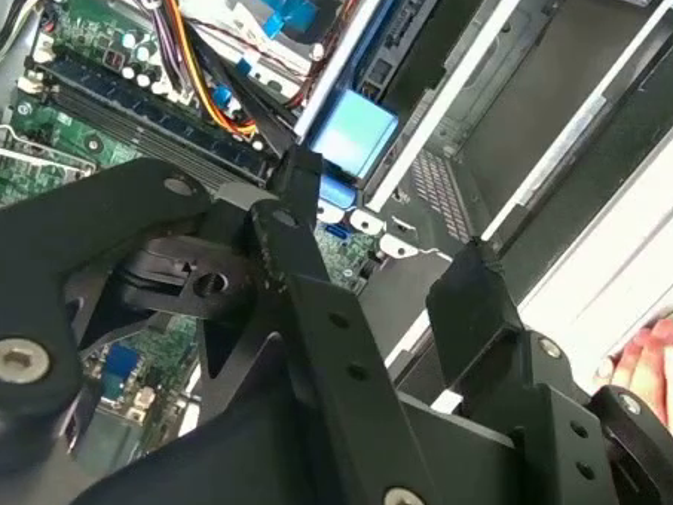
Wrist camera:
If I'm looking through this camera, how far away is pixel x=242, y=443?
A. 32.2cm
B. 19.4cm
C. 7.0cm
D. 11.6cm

C. 7.0cm

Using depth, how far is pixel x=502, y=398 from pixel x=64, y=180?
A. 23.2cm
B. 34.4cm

B. 34.4cm

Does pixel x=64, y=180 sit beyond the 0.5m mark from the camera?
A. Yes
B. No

B. No

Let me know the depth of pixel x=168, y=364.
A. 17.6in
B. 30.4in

A. 17.6in

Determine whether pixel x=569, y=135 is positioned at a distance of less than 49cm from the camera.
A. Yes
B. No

A. Yes

